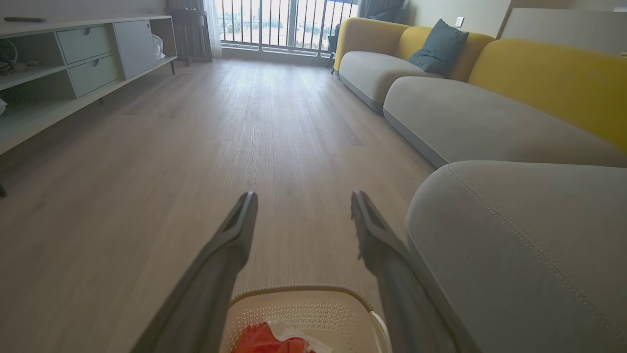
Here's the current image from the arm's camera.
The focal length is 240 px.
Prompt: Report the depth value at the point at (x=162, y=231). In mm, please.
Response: Around 736mm.

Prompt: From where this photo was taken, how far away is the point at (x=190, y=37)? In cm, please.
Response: Estimated at 258.7cm.

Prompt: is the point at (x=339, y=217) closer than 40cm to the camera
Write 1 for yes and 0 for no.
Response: 0

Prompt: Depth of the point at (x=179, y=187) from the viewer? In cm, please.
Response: That's 91.4cm.

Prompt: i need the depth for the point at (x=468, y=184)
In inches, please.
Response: The depth is 20.9in.

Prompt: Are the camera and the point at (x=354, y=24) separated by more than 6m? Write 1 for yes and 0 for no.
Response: 0

